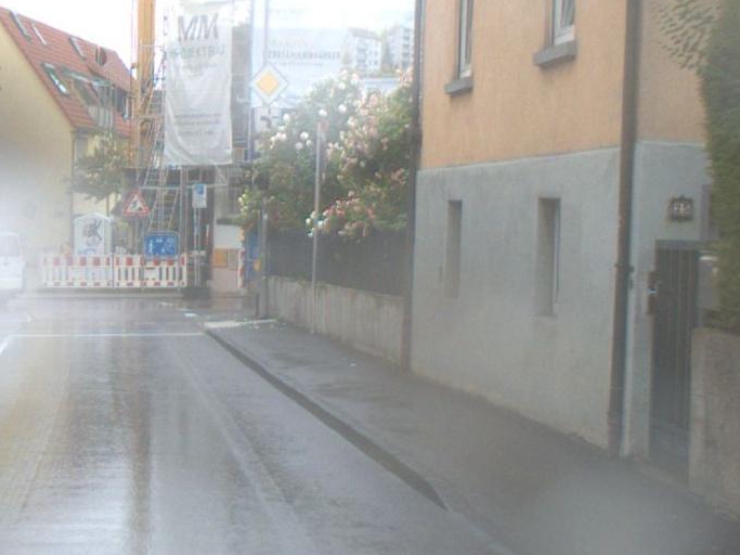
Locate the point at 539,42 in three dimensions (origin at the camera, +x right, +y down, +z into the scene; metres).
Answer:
(1.41, -1.88, 14.99)

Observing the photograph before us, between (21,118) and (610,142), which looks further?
(21,118)

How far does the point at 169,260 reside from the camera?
166 ft

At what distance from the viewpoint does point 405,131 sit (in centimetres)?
2256

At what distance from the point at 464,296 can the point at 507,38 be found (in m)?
2.67

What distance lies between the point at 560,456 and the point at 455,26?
7.04 metres

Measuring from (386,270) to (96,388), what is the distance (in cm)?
2947

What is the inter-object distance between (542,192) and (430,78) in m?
5.14

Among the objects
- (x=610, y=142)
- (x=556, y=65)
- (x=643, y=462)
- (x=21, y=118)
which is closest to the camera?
(x=643, y=462)

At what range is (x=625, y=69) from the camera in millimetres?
12504

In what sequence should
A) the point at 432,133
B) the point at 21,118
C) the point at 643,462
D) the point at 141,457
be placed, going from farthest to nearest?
the point at 21,118 → the point at 141,457 → the point at 432,133 → the point at 643,462

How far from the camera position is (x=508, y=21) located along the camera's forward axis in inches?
630

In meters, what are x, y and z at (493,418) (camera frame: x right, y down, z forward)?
(0.99, 1.09, 14.52)

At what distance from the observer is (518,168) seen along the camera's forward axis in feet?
50.3

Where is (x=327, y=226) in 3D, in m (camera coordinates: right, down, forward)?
(-0.71, -0.80, 28.64)

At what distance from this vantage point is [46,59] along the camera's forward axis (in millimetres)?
78273

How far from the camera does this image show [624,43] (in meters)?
12.5

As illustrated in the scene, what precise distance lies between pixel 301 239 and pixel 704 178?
19706 mm

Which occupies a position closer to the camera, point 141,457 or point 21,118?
point 141,457

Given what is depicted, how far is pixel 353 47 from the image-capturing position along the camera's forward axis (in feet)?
161

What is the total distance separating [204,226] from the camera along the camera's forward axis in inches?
1985

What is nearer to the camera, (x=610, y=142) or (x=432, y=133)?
(x=610, y=142)

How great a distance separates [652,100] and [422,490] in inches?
116
